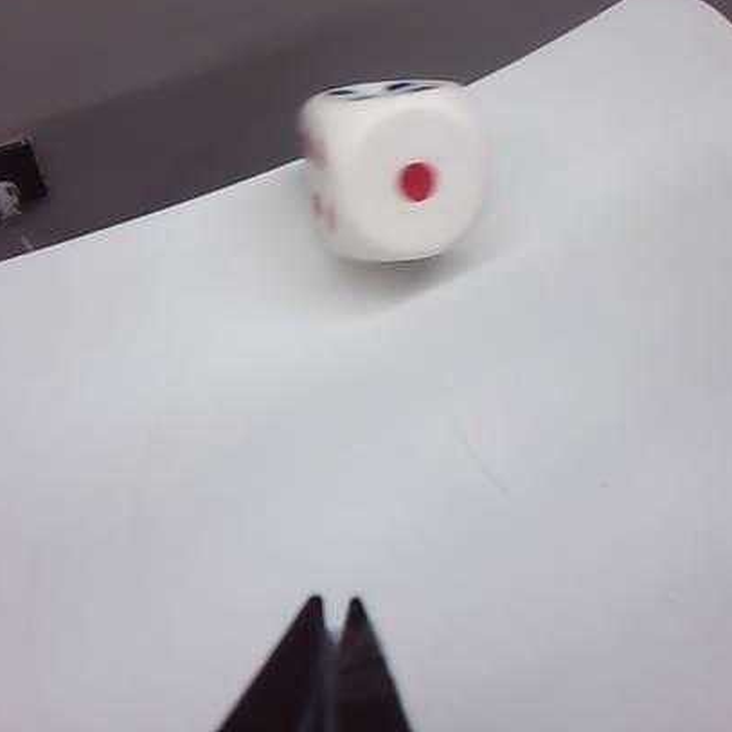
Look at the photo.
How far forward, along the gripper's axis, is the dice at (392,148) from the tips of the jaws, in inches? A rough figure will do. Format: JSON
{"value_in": 13}
